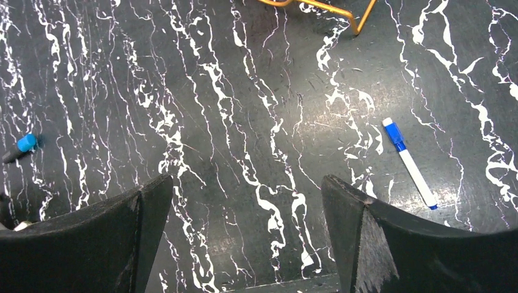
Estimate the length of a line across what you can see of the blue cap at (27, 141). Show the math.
Real span ≈ 3.7 cm
Edges: (19, 148), (35, 137)
Apparent span = √((35 − 19)² + (148 − 137)²) = 19 px
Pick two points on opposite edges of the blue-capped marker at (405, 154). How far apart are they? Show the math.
Real span ≈ 11.3 cm
Edges: (386, 118), (435, 209)
Apparent span = √((435 − 386)² + (209 − 118)²) = 103 px
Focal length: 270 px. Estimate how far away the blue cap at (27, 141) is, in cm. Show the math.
Distance = focal length × real span ÷ apparent span = 270 × 3.7 ÷ 19 = 52.6 cm
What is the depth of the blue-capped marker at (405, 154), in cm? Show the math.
Distance = focal length × real span ÷ apparent span = 270 × 11.3 ÷ 103 = 29.6 cm
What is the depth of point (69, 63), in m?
0.496
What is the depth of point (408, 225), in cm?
7.4
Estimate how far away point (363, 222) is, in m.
0.092
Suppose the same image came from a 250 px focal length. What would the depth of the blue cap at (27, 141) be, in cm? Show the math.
Distance = focal length × real span ÷ apparent span = 250 × 3.7 ÷ 19 = 48.7 cm
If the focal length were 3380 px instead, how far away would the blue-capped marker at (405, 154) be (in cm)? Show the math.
Distance = focal length × real span ÷ apparent span = 3380 × 11.3 ÷ 103 = 370.8 cm
